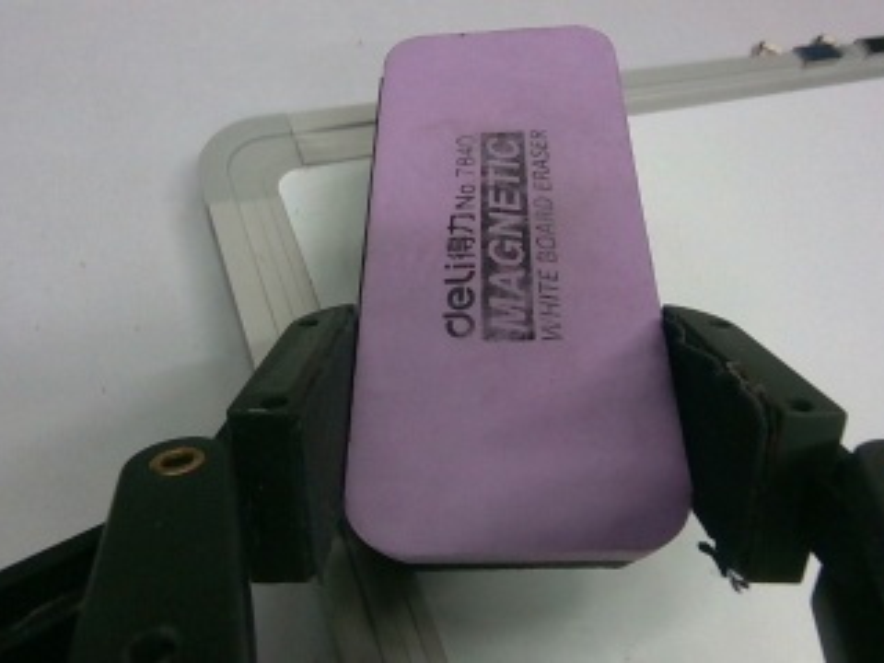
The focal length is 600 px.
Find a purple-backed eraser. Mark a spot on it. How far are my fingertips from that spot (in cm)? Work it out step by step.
Where the fingertips would meet: at (501, 371), depth: about 11.4 cm
Purple-backed eraser: at (517, 459), depth: about 8.4 cm
Forward = object depth - fingertip depth = 8.4 - 11.4 = -3.0 cm
Right of the fingertips: about 0.0 cm
Down from the fingertips: about 1.0 cm
Straight-line distance = sqrt(forward^2 + right^2 + down^2) = sqrt((-3.0)^2 + 0.0^2 + 1.0^2) = 3.2 cm
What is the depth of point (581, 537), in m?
0.081
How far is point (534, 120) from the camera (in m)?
0.111
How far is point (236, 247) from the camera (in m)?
0.135
